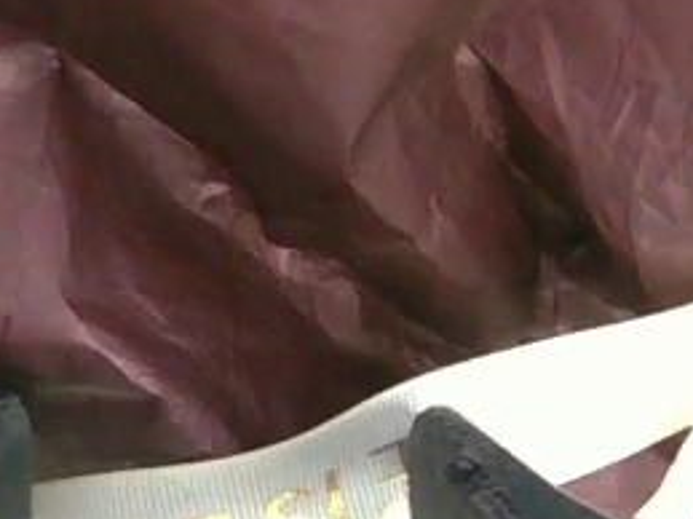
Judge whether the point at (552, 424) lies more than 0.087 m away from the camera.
Yes
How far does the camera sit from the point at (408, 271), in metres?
Looks like 0.155 m.
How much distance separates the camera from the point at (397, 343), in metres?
Depth: 0.164 m.
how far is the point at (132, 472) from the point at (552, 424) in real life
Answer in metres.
My estimate is 0.055 m.
